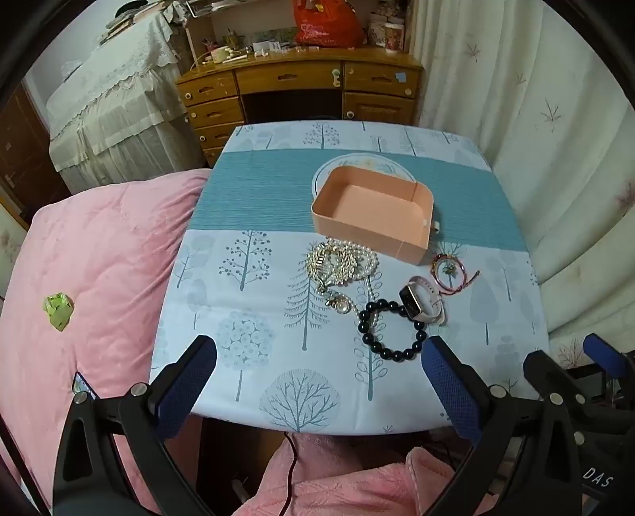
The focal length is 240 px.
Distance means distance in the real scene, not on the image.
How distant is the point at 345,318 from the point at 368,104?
1041mm

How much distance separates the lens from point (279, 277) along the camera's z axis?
35.3 cm

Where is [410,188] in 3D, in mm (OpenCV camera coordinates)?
(161, -138, 380)

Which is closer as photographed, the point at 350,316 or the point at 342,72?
the point at 350,316

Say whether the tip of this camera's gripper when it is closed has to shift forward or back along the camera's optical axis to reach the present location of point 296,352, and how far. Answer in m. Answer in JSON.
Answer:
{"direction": "forward", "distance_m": 0.172}

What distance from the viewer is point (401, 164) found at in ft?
1.499

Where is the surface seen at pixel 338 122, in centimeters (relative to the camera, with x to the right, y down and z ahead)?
(5.7, -37.8, 54.4)

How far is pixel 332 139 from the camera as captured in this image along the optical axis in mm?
504

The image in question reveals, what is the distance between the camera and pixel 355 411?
26.3 cm

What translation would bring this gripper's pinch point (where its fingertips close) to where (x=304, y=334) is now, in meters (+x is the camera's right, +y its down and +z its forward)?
(-0.014, 0.050, 0.183)

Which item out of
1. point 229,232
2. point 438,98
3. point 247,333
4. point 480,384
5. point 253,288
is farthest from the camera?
point 438,98

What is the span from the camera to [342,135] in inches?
20.12

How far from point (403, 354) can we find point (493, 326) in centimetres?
16.1

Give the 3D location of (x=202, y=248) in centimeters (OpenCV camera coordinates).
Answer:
(-19.4, -3.5, 38.5)

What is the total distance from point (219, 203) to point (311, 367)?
338mm

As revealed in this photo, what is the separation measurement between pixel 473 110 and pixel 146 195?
1083mm

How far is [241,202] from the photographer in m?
0.427

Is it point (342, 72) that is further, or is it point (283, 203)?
point (342, 72)

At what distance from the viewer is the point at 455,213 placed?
1.285 ft

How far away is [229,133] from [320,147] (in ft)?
3.066

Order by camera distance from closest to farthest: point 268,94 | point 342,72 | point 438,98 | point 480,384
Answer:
point 480,384 → point 438,98 → point 342,72 → point 268,94

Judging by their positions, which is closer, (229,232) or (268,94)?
(229,232)

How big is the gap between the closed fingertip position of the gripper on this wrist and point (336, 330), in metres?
0.190

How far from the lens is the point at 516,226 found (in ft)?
1.228

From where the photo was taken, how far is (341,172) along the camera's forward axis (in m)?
0.400

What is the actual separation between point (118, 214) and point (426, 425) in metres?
0.990

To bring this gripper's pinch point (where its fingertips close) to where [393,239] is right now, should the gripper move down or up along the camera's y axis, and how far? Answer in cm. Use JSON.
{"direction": "up", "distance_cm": 7.6}
